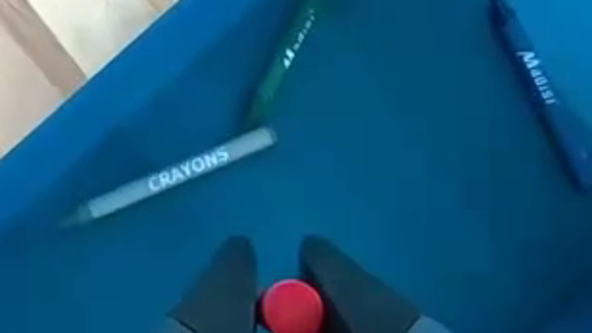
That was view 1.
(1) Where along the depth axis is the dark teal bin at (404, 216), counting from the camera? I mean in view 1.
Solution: That's 258 millimetres.
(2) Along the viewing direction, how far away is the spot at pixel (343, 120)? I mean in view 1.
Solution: Its depth is about 249 millimetres.
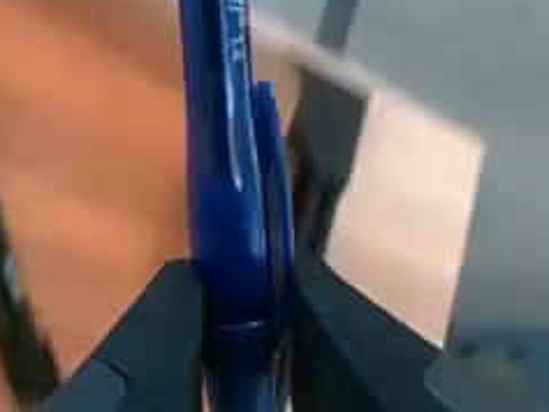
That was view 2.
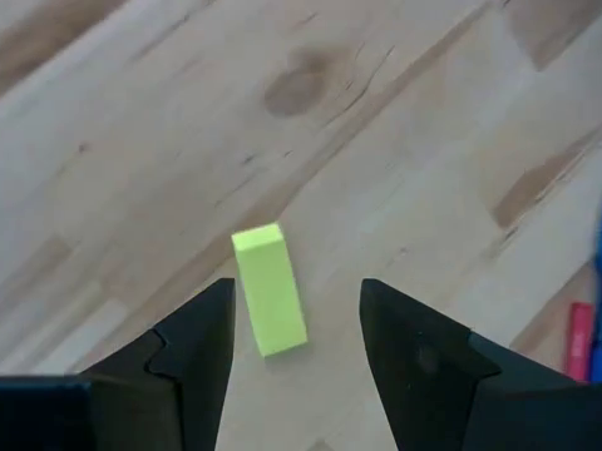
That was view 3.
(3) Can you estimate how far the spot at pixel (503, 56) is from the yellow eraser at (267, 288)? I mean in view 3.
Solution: They're about 156 millimetres apart.
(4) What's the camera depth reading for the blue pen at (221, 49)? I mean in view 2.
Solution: It's roughly 95 millimetres from the lens.
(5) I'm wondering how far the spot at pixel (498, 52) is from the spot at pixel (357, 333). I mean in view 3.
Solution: The distance is about 148 millimetres.
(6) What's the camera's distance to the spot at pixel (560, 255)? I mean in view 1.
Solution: Its depth is about 271 millimetres.
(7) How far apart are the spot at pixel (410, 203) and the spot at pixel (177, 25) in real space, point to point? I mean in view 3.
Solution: I get 122 millimetres.
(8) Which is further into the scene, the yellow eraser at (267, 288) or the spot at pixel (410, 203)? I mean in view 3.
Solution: I think the spot at pixel (410, 203).
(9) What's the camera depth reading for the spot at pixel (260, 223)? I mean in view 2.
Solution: Close to 100 millimetres.
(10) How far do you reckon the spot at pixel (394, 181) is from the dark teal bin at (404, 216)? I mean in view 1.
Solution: 15 millimetres or so.
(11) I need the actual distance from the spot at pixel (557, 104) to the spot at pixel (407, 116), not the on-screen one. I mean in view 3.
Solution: Roughly 84 millimetres.
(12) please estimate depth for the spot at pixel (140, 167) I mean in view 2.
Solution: The camera is 386 millimetres from the spot at pixel (140, 167).
